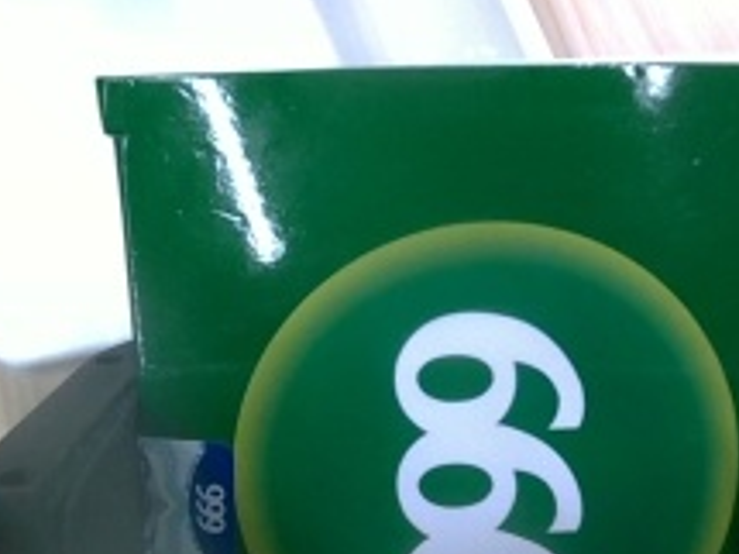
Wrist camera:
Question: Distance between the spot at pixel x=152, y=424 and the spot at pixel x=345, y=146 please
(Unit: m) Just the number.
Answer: 0.037

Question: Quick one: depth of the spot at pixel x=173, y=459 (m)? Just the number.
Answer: 0.081

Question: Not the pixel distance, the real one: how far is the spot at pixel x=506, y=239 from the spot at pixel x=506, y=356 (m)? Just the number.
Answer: 0.012

